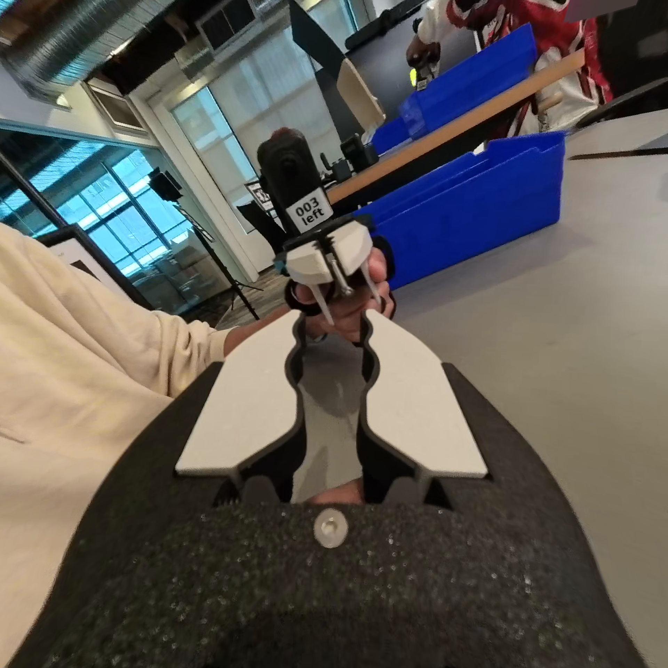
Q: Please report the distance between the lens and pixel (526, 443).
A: 0.07 metres.
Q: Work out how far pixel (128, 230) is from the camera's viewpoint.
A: 4.32 metres.
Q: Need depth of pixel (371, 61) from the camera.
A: 3.05 metres.
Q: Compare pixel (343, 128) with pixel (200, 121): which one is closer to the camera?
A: Pixel (343, 128).
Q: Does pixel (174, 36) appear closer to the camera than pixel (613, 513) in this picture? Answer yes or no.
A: No.
